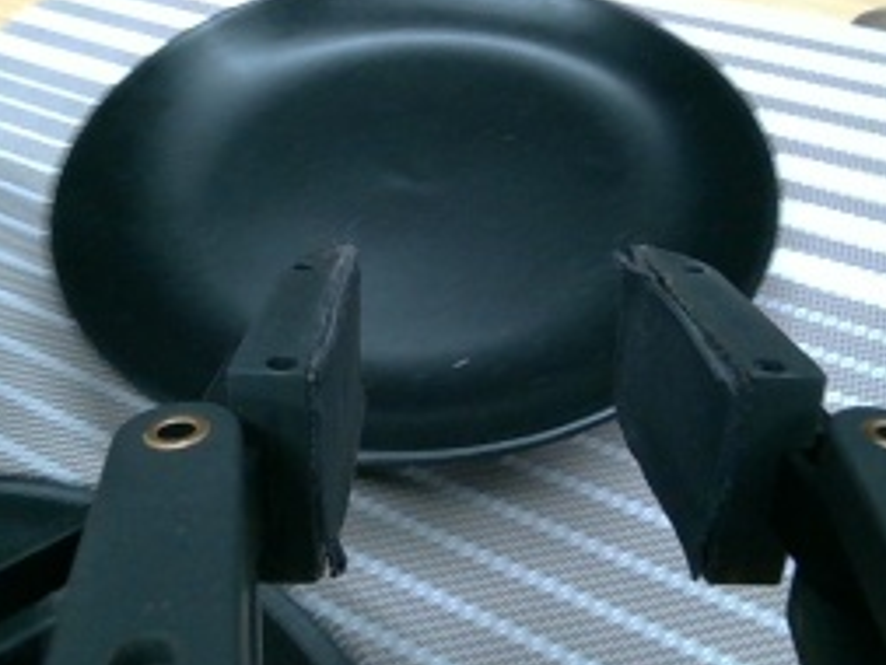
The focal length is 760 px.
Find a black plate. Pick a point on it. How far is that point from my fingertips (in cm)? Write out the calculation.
Where the fingertips would meet: at (488, 327), depth ≈ 11.2 cm
Black plate: at (460, 120), depth ≈ 26.3 cm
Forward = object depth − fingertip depth = 26.3 − 11.2 = 15.1 cm
Right of the fingertips ≈ 0.2 cm
Down from the fingertips ≈ -6.3 cm
Distance = √(forward² + right² + down²) = √(15.1² + 0.2² + (-6.3)²) = 16.4 cm
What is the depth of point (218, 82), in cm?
27.3
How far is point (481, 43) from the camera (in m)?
0.287
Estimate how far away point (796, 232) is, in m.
0.236
